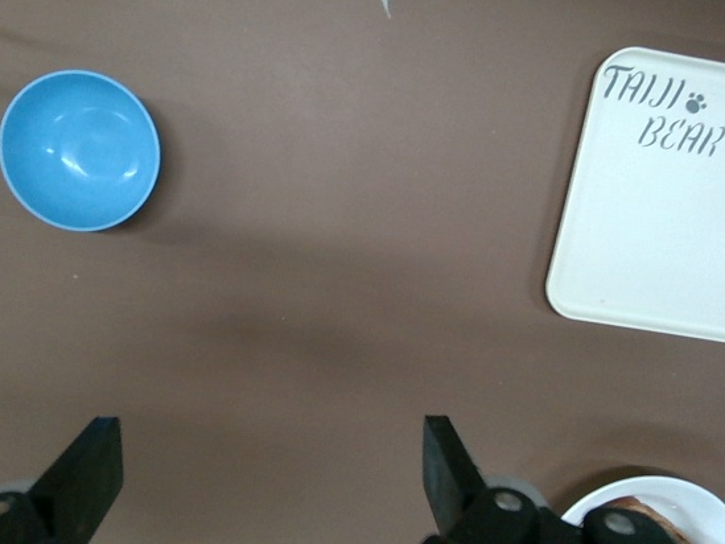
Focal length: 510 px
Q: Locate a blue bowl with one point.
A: (78, 149)
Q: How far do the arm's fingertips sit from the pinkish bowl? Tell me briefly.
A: I can't find the pinkish bowl in this picture.
